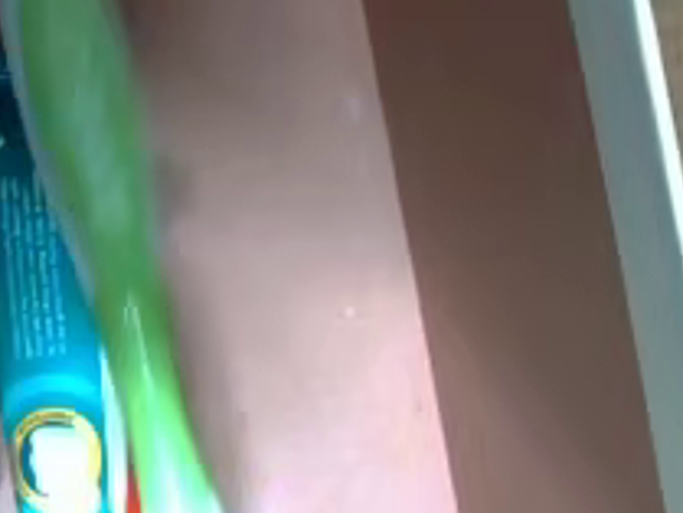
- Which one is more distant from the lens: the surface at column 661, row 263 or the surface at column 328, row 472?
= surface at column 328, row 472
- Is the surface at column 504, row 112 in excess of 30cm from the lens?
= no
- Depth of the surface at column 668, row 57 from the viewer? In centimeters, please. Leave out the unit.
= 21.0
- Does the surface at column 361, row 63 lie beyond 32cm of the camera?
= no
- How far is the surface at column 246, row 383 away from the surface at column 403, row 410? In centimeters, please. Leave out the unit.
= 3.0
